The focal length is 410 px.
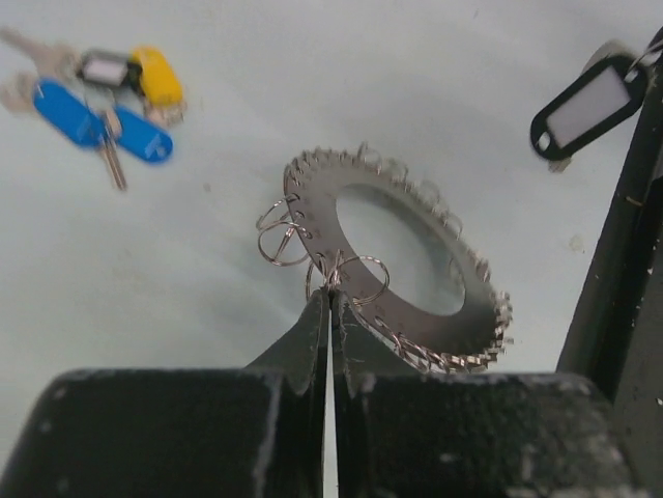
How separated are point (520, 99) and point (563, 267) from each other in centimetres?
13.6

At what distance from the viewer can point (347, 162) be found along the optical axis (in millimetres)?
243

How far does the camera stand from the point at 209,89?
265 mm

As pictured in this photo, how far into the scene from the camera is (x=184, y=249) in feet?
0.763

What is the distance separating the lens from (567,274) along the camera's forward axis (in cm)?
27.9

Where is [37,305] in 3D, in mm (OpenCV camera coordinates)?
(-155, 28, 209)

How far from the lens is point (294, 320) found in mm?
233

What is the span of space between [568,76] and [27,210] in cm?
40.1

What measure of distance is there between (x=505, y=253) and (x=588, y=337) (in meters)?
0.081

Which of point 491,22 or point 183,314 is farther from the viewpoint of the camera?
point 491,22

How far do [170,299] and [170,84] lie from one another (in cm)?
13.6

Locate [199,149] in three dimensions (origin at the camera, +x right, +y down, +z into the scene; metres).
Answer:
(-0.085, -0.064, 0.252)

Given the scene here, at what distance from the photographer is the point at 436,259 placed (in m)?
0.260

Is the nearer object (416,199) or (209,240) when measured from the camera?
(209,240)

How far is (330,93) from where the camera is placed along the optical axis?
28.3 centimetres

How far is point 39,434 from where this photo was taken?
3.2 centimetres

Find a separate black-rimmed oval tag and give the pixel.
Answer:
[587,104]

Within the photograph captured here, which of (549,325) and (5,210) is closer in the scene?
(5,210)
